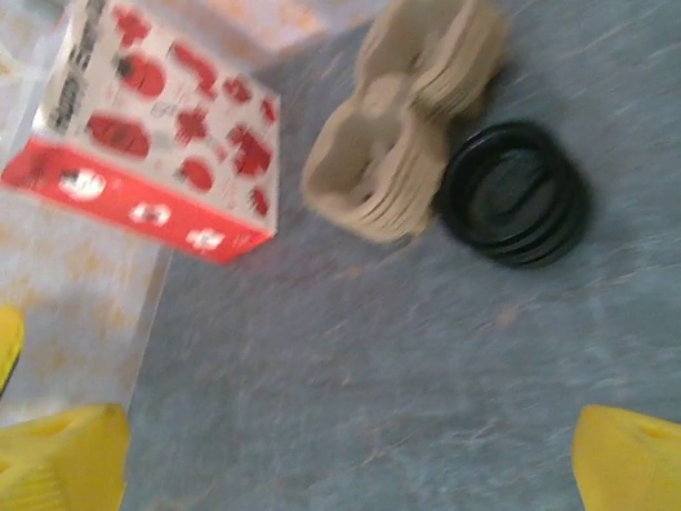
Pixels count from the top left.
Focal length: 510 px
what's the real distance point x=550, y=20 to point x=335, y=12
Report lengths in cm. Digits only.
30.5
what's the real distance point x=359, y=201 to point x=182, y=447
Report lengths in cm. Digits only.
37.6
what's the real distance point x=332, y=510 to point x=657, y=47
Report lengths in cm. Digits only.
42.9
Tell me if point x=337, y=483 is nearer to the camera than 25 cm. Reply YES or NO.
NO.
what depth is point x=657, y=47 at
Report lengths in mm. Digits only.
342
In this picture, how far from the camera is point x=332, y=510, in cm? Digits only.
41.7
